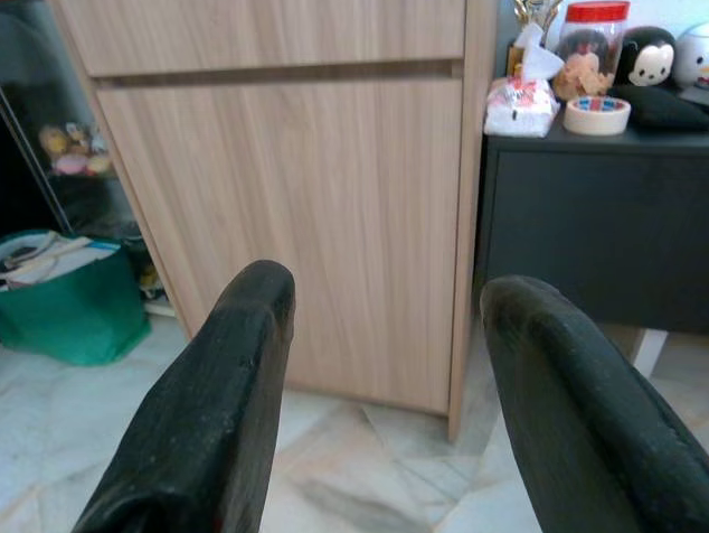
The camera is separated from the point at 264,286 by 8.7 cm.
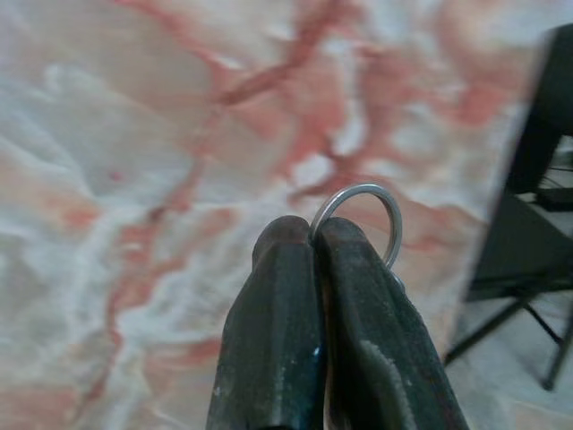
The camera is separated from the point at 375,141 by 26.0 cm.
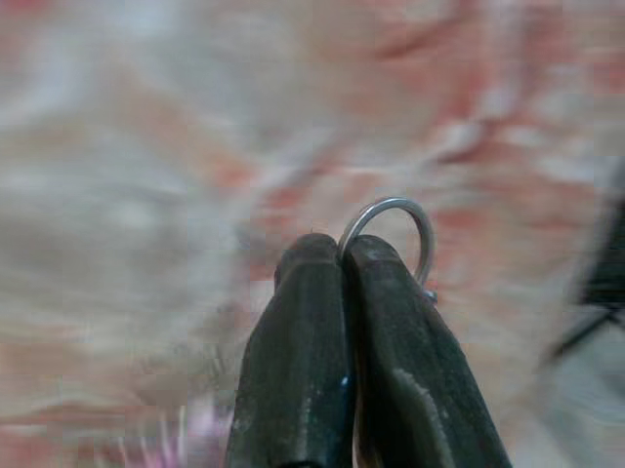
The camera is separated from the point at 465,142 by 24.8 cm.
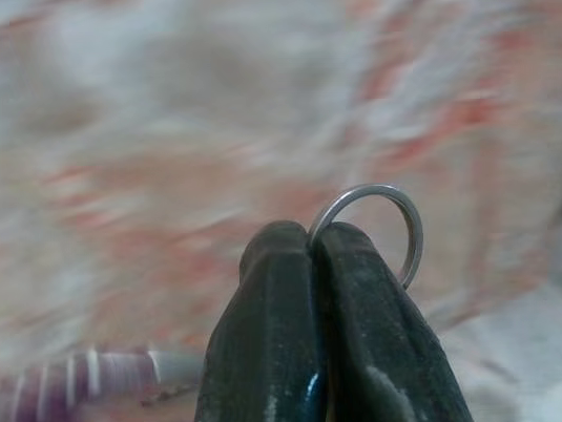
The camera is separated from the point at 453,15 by 37.9 cm.
